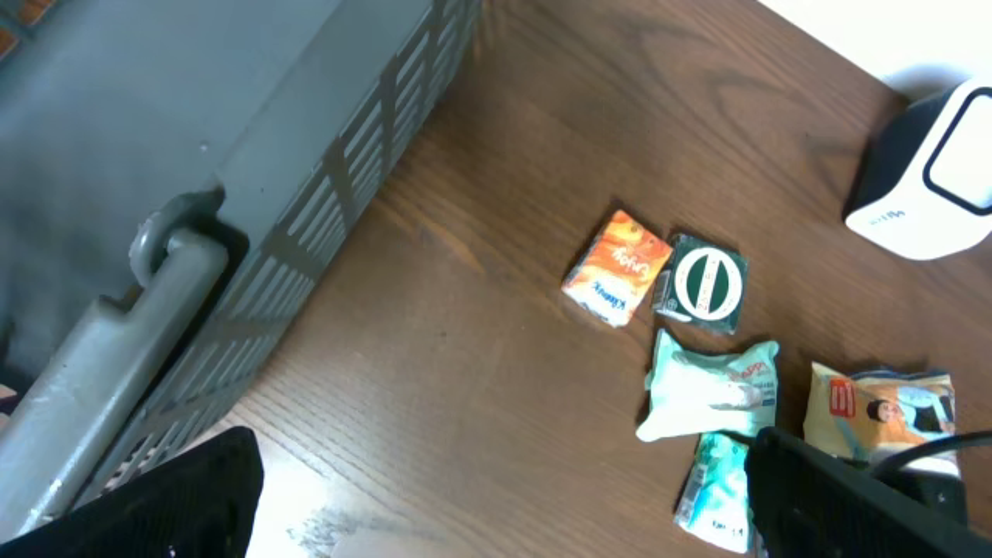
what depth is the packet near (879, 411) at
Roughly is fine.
15 inches
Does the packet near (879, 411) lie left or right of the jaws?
Right
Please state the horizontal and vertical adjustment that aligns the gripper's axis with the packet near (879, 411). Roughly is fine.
11 inches to the right and 7 inches down
